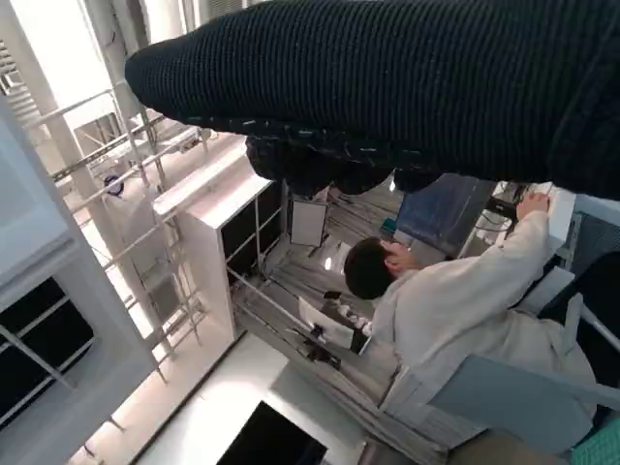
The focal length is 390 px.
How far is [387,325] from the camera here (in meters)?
1.10

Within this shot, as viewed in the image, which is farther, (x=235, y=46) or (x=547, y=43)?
(x=235, y=46)

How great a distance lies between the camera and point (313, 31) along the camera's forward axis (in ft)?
0.22

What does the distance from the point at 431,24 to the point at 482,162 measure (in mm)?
23

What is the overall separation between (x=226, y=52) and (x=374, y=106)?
0.03m

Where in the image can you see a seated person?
(454, 299)

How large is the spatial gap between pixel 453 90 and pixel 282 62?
0.099ft

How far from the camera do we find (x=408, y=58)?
0.06 m

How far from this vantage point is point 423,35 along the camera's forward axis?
6.1 centimetres

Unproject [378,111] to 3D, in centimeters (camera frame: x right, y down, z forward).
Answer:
(1.2, -2.0, 6.6)

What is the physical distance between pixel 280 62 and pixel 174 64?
0.085 feet

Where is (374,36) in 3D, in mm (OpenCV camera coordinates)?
(11, -32, 64)

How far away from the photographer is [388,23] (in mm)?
62

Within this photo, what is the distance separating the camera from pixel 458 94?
60 millimetres

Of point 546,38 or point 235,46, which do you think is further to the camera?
point 235,46

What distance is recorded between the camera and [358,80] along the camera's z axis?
2.57 inches

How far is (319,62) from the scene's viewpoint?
0.07m
